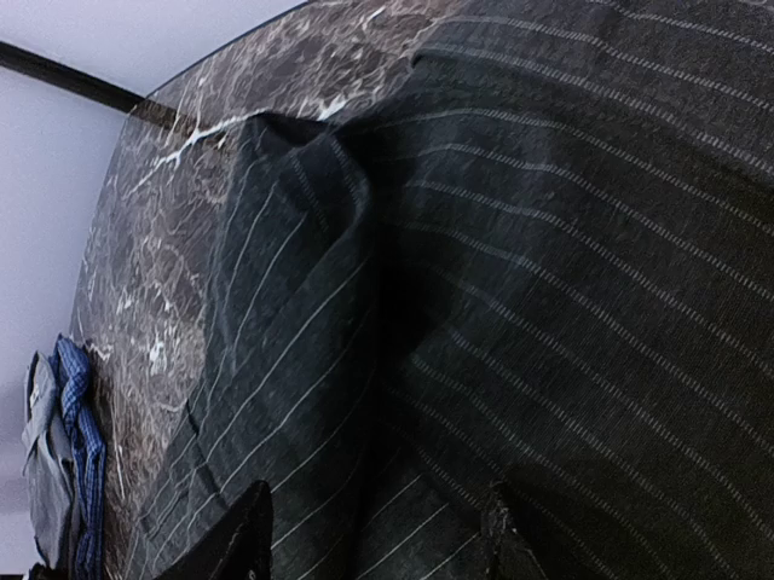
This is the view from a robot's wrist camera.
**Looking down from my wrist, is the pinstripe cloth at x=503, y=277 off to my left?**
No.

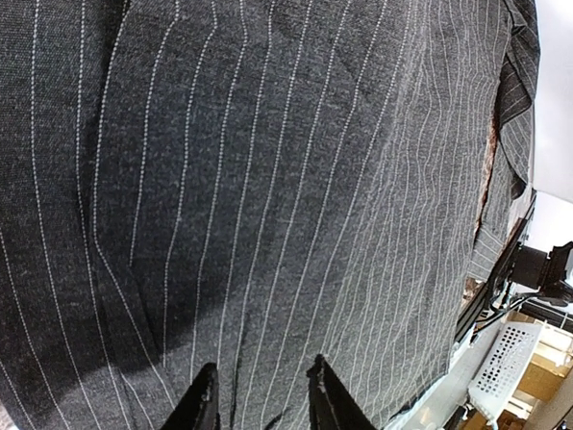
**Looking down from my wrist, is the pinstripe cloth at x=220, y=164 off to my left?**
Yes.

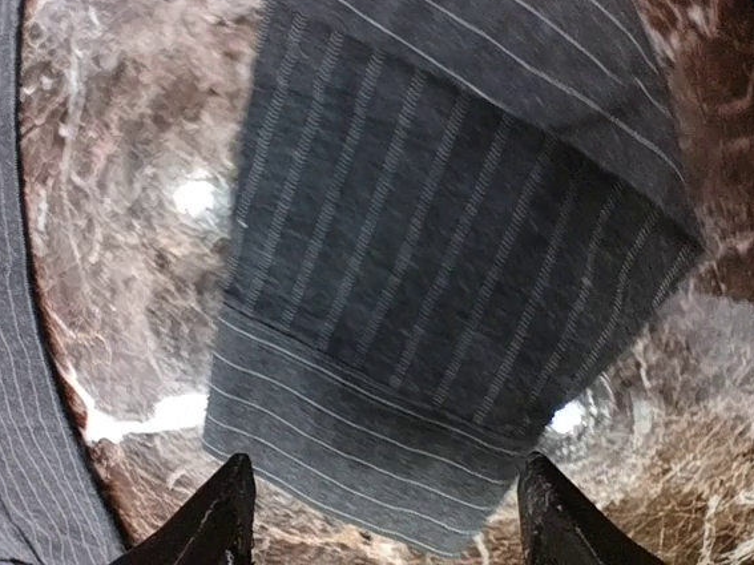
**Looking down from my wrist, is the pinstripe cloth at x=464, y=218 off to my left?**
No.

